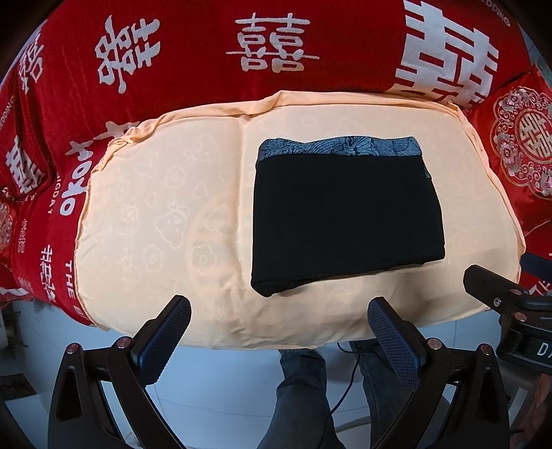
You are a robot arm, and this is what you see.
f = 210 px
closer to camera: the black pants at column 345, row 214 or the peach cushion at column 166, row 214?
1. the black pants
2. the peach cushion
1
What's the depth to the spot at column 148, row 120?
1. 81.8 centimeters
2. 41.4 centimeters
3. 21.0 centimeters
4. 10.6 centimeters
2
For the spot at column 247, row 401 and the spot at column 201, row 82, which is farther from the camera?
1. the spot at column 201, row 82
2. the spot at column 247, row 401
2
Estimate the distance between the camera and the spot at column 423, row 225.
1. 8.9 centimeters
2. 14.7 centimeters
3. 24.1 centimeters
3
